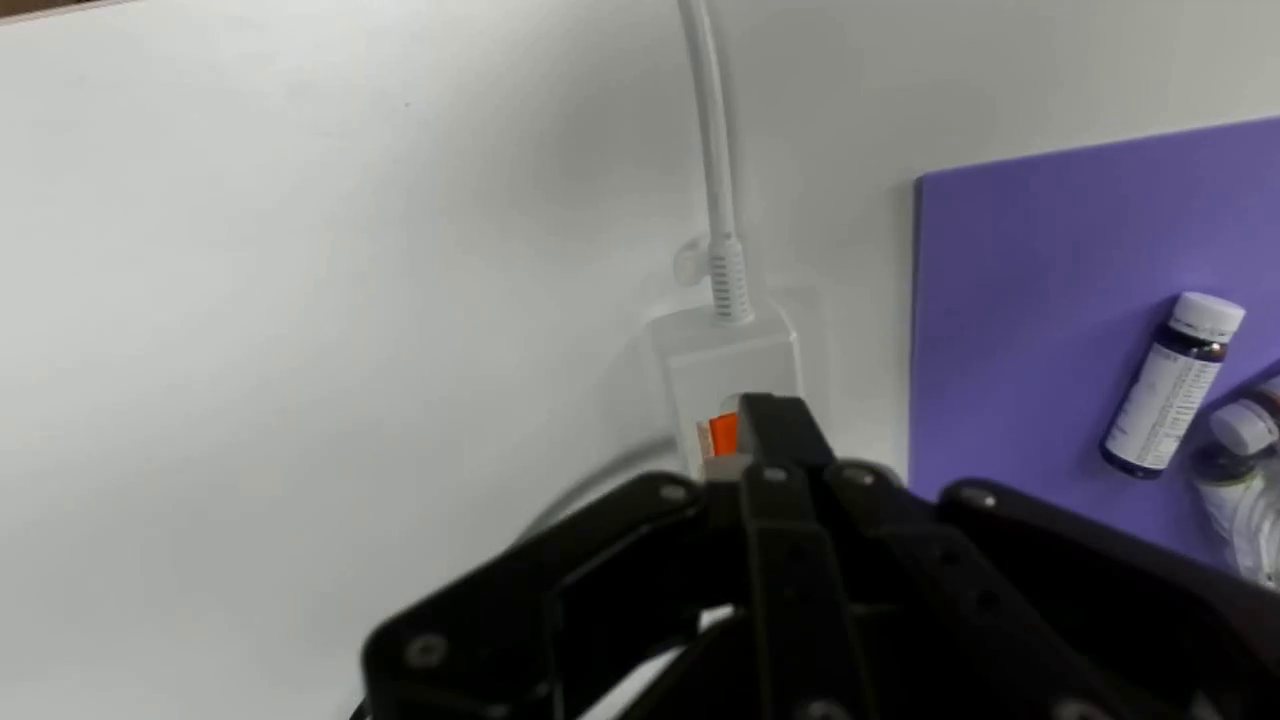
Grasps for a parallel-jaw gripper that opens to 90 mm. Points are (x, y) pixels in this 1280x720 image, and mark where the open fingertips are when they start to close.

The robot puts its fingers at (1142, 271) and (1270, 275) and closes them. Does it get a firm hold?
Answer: No

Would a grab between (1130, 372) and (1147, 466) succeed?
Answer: No

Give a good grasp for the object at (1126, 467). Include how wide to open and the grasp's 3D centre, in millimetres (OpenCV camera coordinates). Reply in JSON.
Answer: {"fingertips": [[1084, 379], [1229, 374]], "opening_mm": 67, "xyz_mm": [220, 6, 315]}

